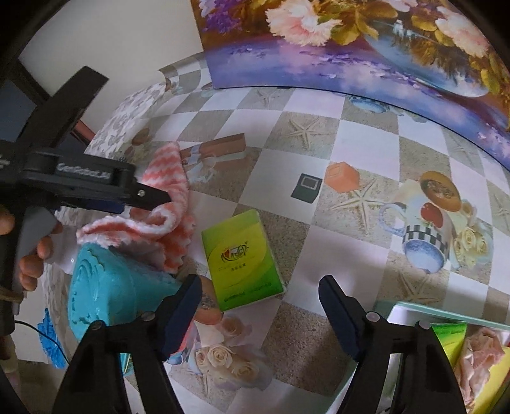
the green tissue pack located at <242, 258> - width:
1.8 inches
